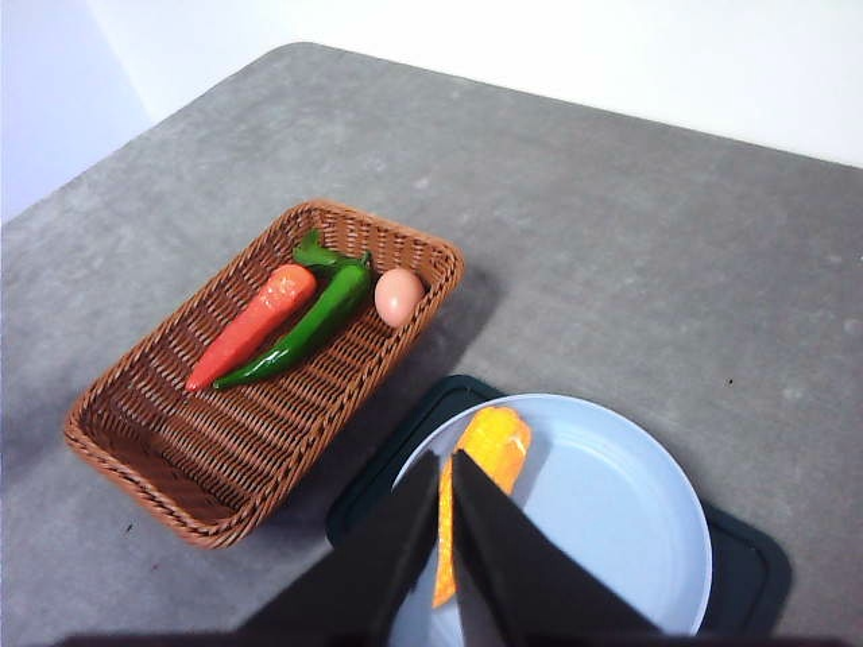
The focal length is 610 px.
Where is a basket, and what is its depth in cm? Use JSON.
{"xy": [208, 458], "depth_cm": 47.3}
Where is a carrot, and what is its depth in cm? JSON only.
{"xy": [291, 283], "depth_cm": 52.7}
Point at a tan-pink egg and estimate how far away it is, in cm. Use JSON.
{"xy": [399, 290], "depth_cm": 50.1}
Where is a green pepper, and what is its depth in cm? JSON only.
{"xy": [348, 289], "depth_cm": 52.5}
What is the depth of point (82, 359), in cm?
57.9
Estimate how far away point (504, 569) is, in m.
0.076
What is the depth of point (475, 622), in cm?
9.0
